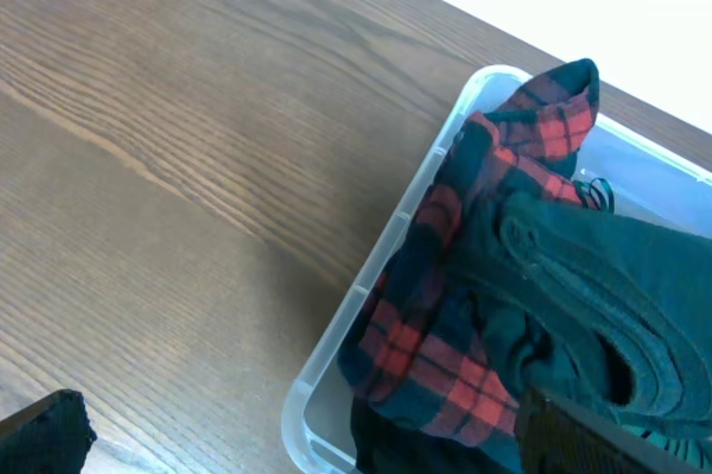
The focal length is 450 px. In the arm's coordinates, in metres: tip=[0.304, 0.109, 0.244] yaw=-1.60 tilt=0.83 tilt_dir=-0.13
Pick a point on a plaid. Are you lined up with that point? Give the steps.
Plaid: at (414, 363)
Where the gripper would land if lowered straight down: (250, 422)
Error right in the picture ≈ 0.081 m
Error up in the picture ≈ 0.029 m
Picture right, in the arm's axes = (cos(yaw), sin(yaw)) = (cos(-1.60), sin(-1.60)) = (-0.029, -1.000)
Picture up, in the arm's axes = (-sin(yaw), cos(yaw)) = (1.000, -0.029)
Move = error right · picture right + error up · picture up = 0.081 · (-0.029, -1.000) + 0.029 · (1.000, -0.029) = (0.027, -0.082) m
Target = tip + move = (0.304, 0.109) + (0.027, -0.082) = (0.331, 0.027) m
Distance to move = √(0.027² + (-0.082)²) = 0.086 m
Lined up (within 0.02 m)? 0.086 ≥ 0.02, so no
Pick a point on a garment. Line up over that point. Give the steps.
Garment: at (422, 466)
Where the gripper would land if lowered straight down: (250, 422)
Error right in the picture ≈ 0.093 m
Error up in the picture ≈ -0.022 m
Picture right, in the arm's axes = (cos(yaw), sin(yaw)) = (cos(-1.60), sin(-1.60)) = (-0.029, -1.000)
Picture up, in the arm's axes = (-sin(yaw), cos(yaw)) = (1.000, -0.029)
Move = error right · picture right + error up · picture up = 0.093 · (-0.029, -1.000) + (-0.022) · (1.000, -0.029) = (-0.025, -0.092) m
Target = tip + move = (0.304, 0.109) + (-0.025, -0.092) = (0.279, 0.017) m
Distance to move = √((-0.025)² + (-0.092)²) = 0.095 m
Lined up already (within 0.02 m)? 0.095 ≥ 0.02, so no
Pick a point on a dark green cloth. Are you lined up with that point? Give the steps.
Dark green cloth: at (602, 286)
Where the gripper would land if lowered straight down: (250, 422)
Error right in the picture ≈ 0.158 m
Error up in the picture ≈ 0.061 m
Picture right, in the arm's axes = (cos(yaw), sin(yaw)) = (cos(-1.60), sin(-1.60)) = (-0.029, -1.000)
Picture up, in the arm's axes = (-sin(yaw), cos(yaw)) = (1.000, -0.029)
Move = error right · picture right + error up · picture up = 0.158 · (-0.029, -1.000) + 0.061 · (1.000, -0.029) = (0.056, -0.160) m
Target = tip + move = (0.304, 0.109) + (0.056, -0.160) = (0.360, -0.051) m
Distance to move = √(0.056² + (-0.160)²) = 0.170 m
Lined up (within 0.02 m)? 0.170 ≥ 0.02, so no
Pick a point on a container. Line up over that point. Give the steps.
Container: at (670, 194)
Where the gripper would land if lowered straight down: (250, 422)
Error right in the picture ≈ 0.264 m
Error up in the picture ≈ 0.142 m
Picture right, in the arm's axes = (cos(yaw), sin(yaw)) = (cos(-1.60), sin(-1.60)) = (-0.029, -1.000)
Picture up, in the arm's axes = (-sin(yaw), cos(yaw)) = (1.000, -0.029)
Move = error right · picture right + error up · picture up = 0.264 · (-0.029, -1.000) + 0.142 · (1.000, -0.029) = (0.134, -0.268) m
Target = tip + move = (0.304, 0.109) + (0.134, -0.268) = (0.438, -0.159) m
Distance to move = √(0.134² + (-0.268)²) = 0.300 m
Lined up already (within 0.02 m)? 0.300 ≥ 0.02, so no
